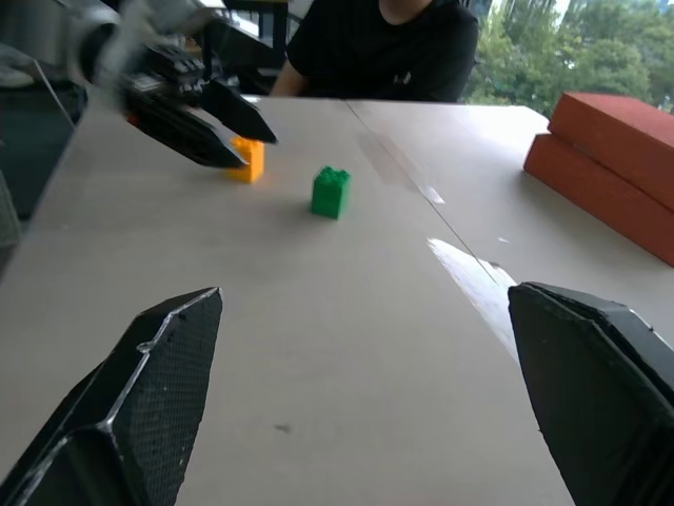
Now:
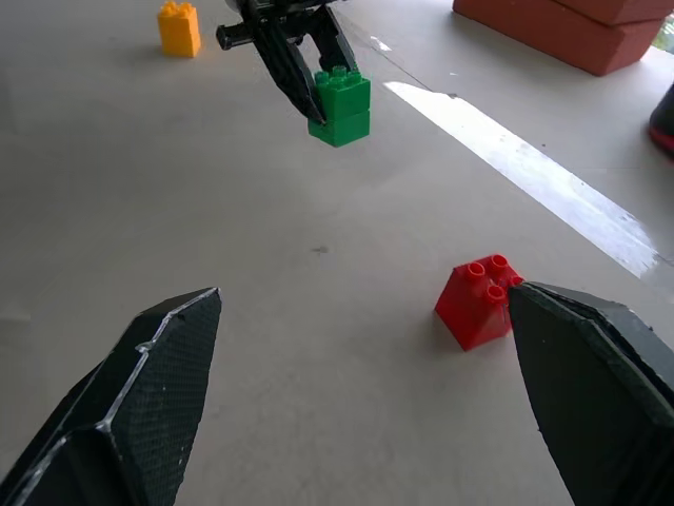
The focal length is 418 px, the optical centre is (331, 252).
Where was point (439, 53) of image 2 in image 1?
[496, 214]
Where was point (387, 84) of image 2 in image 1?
[428, 240]
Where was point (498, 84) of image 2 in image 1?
[551, 261]
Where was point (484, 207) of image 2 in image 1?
[488, 418]
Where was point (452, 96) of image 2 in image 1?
[494, 265]
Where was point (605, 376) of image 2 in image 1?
on the gripper
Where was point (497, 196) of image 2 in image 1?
[508, 406]
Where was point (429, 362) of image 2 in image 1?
out of view
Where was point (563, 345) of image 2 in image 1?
on the gripper
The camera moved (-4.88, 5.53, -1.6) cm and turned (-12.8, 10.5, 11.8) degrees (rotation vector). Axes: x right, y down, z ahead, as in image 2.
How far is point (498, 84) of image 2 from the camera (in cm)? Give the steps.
Same point in image 1: (551, 261)
Lens distortion: small
Corrected for the turn = (551, 261) rotated by (12.8, -10.5, -11.8) degrees = (454, 134)
Disparity in y = 134 − 84 = 50 px
Pixels from centre = 134 − 252 = -118 px
Depth = (focal length × move down − pixels from centre × move ahead) / disparity = (418 × 5.53 − (-118) × (-1.6)) / 50 = (2311.54 − 188.8) / 50 = 2122.74 / 50 = 42.5 cm
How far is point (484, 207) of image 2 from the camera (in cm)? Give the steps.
Same point in image 1: (488, 418)
Lens distortion: small
Corrected for the turn = (488, 418) rotated by (12.8, -10.5, -11.8) degrees = (418, 288)
Disparity in y = 288 − 207 = 81 px
Pixels from centre = 288 − 252 = 36 px
Depth = (focal length × move down − pixels from centre × move ahead) / disparity = (418 × 5.53 − 36 × (-1.6)) / 81 = (2311.54 − (-57.6)) / 81 = 2369.14 / 81 = 29.2 cm
